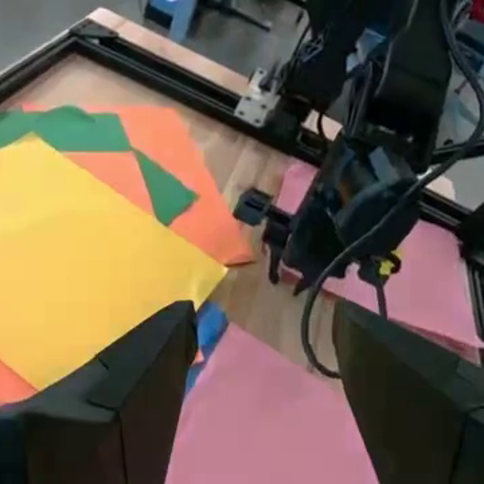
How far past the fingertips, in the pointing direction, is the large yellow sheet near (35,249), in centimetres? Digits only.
34.1
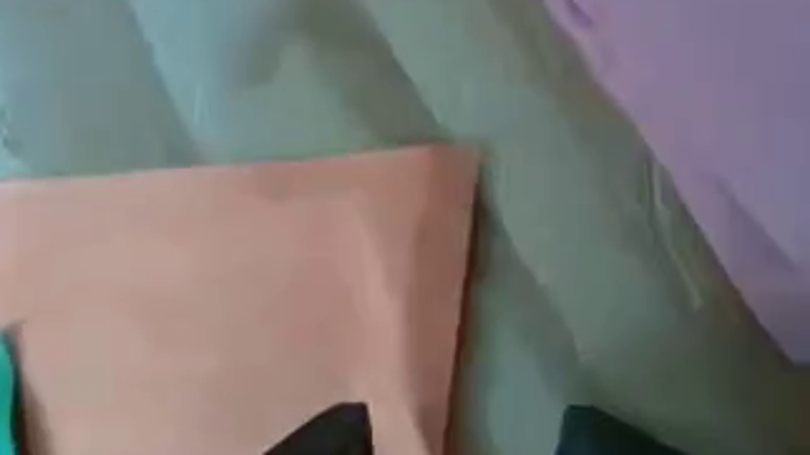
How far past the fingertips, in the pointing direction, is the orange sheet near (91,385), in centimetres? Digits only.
5.3
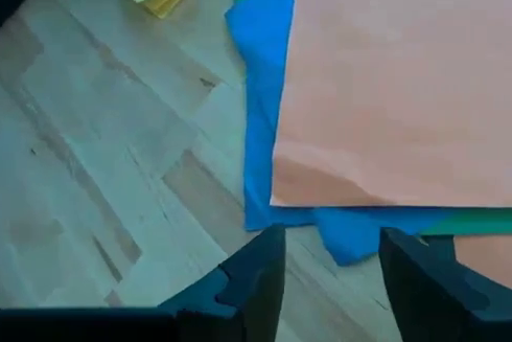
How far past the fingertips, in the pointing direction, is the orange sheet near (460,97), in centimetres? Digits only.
10.0
